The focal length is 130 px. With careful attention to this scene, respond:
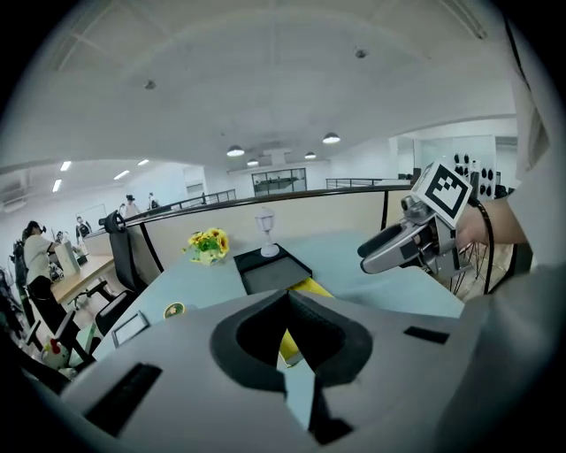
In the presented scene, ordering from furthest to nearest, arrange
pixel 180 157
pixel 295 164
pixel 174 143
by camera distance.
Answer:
pixel 295 164 → pixel 180 157 → pixel 174 143

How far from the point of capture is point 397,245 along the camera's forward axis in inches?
5.68

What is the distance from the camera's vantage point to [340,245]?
671 mm

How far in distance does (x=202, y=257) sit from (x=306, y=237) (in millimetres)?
587

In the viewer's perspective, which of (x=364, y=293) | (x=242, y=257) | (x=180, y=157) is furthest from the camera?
(x=180, y=157)

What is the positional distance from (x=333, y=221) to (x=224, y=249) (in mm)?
672

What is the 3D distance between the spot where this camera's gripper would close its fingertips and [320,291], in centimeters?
31.6

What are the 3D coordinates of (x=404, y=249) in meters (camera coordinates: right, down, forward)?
(0.160, 0.033, 0.141)

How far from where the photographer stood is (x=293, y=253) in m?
0.66

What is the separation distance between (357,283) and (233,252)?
631 mm

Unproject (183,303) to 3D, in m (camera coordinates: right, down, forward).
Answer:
(-0.370, 0.286, 0.376)

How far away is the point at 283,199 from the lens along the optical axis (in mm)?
777

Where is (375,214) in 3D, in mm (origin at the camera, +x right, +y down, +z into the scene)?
(647, -75, 846)

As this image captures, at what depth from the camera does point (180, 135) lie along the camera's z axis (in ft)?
8.48

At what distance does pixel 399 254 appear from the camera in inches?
5.69

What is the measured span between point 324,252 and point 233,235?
559 millimetres

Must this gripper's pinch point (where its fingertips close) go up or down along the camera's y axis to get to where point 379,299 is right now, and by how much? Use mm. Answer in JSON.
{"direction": "down", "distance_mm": 177}

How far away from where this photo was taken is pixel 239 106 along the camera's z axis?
8.925 feet

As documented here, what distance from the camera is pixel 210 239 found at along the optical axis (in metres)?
0.59

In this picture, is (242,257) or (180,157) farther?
(180,157)

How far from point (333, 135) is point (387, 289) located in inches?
187.03

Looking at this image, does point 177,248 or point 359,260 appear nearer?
point 359,260

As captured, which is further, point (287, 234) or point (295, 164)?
point (295, 164)

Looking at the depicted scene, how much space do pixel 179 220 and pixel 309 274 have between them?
2.905ft

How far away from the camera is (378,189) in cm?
79.5

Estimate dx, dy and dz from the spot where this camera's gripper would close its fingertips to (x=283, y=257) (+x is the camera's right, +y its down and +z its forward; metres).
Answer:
(-0.014, 0.077, 0.406)

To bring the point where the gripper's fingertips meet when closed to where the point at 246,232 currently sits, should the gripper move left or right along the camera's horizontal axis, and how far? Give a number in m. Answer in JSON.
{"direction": "left", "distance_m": 0.252}
